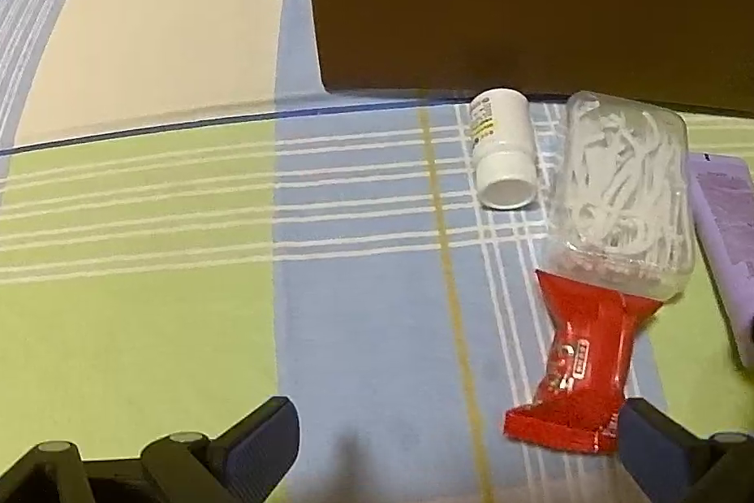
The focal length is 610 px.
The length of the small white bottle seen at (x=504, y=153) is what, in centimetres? It's 5.3 cm long.
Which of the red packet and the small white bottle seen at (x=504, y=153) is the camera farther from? The farther one is the small white bottle.
